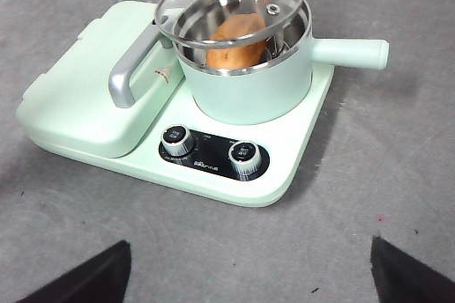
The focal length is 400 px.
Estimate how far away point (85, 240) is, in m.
0.468
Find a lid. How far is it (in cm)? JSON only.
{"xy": [189, 15], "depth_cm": 44.4}
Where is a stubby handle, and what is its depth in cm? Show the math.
Position in the image: (352, 53)
Edge pixels: (312, 52), (387, 54)
Apparent size = sqrt((387 - 312)^2 + (54 - 52)^2) = 75 px
Real size ≈ 7.8 cm
Depth = focal length * real size / apparent size = 400 * 7.8 / 75 = 41.6 cm
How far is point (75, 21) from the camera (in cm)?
75.8
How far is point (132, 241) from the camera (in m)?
0.458
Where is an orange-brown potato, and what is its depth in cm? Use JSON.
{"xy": [244, 56], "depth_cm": 42.9}
